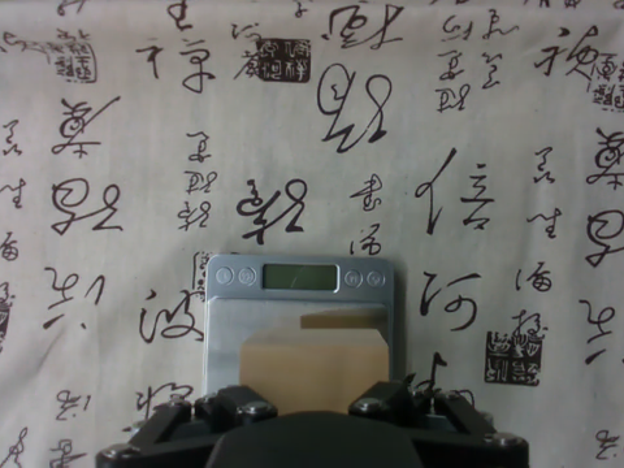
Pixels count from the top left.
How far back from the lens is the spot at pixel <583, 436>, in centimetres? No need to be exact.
It's 33 cm away.
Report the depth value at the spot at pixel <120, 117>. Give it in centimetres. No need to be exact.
The camera is 34 cm from the spot at pixel <120, 117>.
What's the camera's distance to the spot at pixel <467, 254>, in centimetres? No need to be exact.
It's about 33 cm away.
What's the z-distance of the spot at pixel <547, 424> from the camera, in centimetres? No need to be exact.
33 cm.
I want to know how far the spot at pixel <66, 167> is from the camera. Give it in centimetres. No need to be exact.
It's about 34 cm away.
